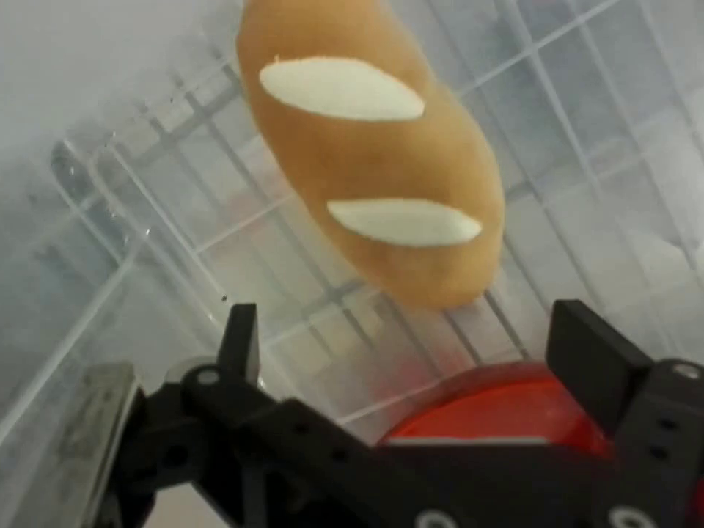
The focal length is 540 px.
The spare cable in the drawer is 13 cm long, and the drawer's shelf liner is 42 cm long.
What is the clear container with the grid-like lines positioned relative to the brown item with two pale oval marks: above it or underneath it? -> The clear container is underneath the brown item.
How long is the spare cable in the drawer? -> 13 cm
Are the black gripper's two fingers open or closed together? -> The gripper's fingers are open, with a wide gap between them.
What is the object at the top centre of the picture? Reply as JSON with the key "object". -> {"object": "bread loaf"}
What is the depth value of the bread at x=375, y=154 in cm? Reply in plain English. -> The scene depth at the bread at x=375, y=154 is 17.3 centimetres.
